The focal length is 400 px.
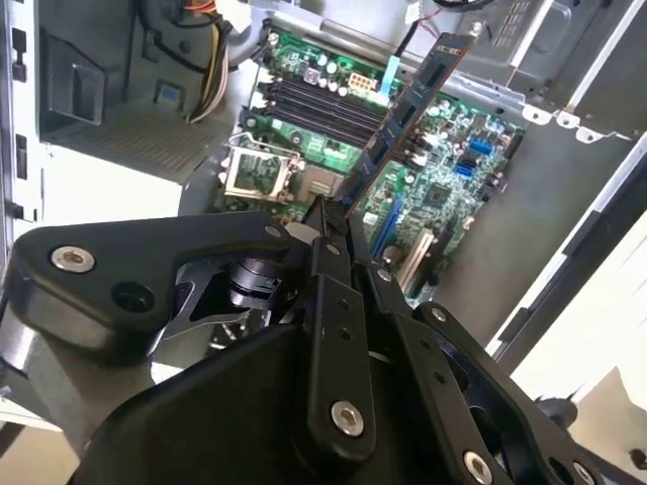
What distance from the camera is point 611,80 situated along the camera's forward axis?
270 mm

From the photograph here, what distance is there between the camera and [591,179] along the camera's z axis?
253mm

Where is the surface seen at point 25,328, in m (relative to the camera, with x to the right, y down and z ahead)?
(-0.049, 0.014, 0.065)

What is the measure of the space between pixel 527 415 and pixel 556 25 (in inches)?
14.30

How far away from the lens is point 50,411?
6.6cm

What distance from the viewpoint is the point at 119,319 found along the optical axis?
0.064 m

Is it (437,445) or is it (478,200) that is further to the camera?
(478,200)

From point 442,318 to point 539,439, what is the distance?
3.9 centimetres

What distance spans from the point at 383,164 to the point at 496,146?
0.260 metres

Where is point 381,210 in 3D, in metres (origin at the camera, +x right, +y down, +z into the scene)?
(0.059, -0.031, 0.402)

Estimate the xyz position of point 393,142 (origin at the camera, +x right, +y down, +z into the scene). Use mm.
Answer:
(27, -37, 150)

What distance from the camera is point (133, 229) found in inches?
3.31

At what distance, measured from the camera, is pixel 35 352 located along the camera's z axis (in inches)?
2.58

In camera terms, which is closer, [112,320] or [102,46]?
[112,320]

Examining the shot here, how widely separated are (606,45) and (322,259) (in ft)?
0.651

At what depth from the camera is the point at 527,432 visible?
82 millimetres

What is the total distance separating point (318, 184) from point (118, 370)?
0.332 metres

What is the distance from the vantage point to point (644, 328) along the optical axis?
1.642 ft

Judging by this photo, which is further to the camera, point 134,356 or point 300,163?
point 300,163

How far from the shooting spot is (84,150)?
0.776 ft

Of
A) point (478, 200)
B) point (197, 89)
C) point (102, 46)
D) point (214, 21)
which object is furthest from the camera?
point (478, 200)

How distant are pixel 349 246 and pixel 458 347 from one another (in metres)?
0.055

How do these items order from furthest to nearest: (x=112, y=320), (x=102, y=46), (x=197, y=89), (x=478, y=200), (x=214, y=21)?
(x=478, y=200) > (x=197, y=89) > (x=214, y=21) > (x=102, y=46) > (x=112, y=320)
